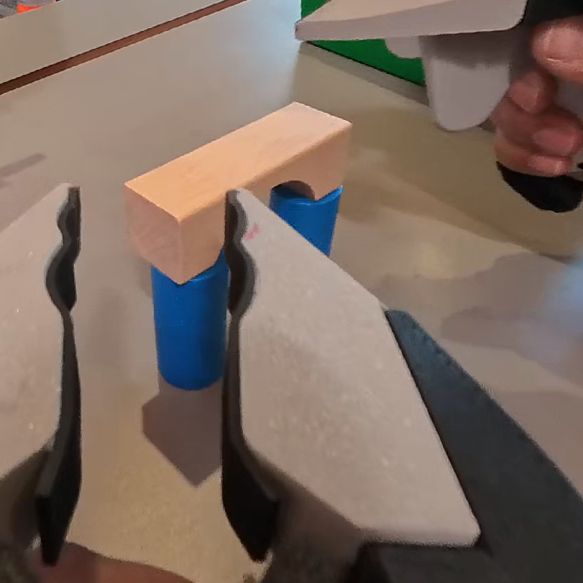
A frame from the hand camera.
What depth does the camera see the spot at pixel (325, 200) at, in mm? 243 millimetres or so.
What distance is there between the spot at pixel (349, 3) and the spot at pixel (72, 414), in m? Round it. That's roughly 0.16 metres.
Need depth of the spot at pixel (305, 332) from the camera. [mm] 93 millimetres from the camera.
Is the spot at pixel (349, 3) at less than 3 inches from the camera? Nope
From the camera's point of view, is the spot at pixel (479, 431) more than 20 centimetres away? Nope
